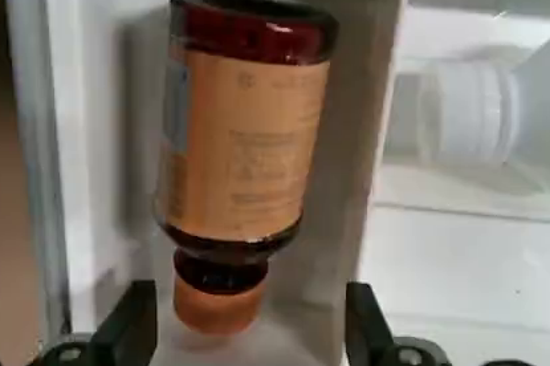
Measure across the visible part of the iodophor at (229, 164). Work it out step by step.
Actual size ≈ 3.9 cm
Edges: (163, 160), (310, 169)
Size in the image = √((310 - 163)² + (169 - 160)²) = 147 px
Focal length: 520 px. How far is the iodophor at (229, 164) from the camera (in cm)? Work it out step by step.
Depth = focal length × actual size / size in the image = 520 × 3.9 / 147 = 13.8 cm
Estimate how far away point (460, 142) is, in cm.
12.9
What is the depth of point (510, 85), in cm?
12.7
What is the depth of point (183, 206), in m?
0.14
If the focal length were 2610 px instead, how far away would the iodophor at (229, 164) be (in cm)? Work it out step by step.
Depth = focal length × actual size / size in the image = 2610 × 3.9 / 147 = 69.2 cm
